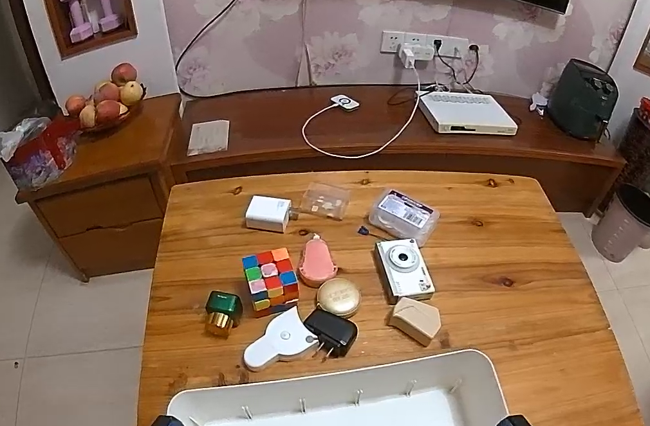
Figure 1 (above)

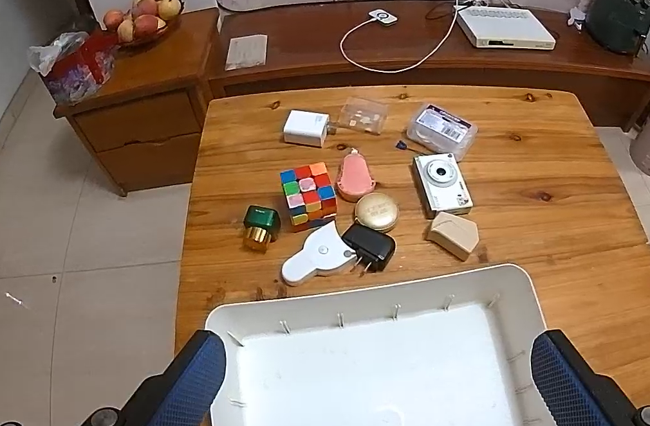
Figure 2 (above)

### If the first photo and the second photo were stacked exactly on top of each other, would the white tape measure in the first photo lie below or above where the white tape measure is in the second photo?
below

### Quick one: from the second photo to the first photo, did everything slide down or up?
down

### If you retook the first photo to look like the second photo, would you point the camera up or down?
down

